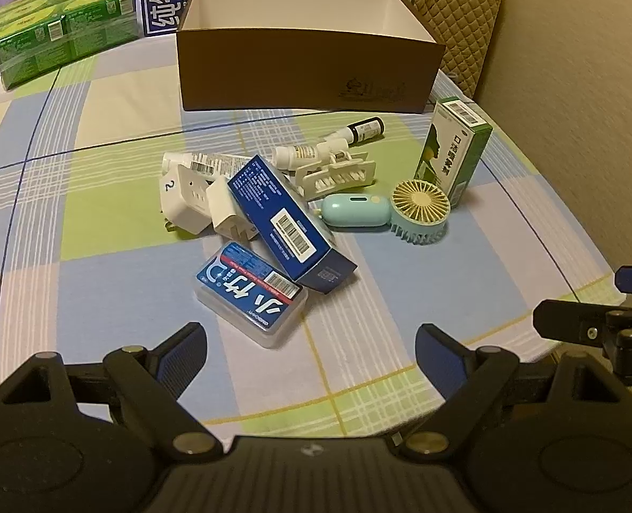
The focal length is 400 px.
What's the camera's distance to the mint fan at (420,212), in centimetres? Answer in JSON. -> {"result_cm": 38.0}
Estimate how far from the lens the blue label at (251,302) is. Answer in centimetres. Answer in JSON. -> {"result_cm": 30.8}
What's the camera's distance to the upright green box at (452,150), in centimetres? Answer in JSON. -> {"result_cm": 37.2}
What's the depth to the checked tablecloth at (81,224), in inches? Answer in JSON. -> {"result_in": 14.5}
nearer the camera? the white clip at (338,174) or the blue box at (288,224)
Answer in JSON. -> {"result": "blue box"}
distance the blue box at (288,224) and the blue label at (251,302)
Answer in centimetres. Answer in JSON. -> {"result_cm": 6.8}
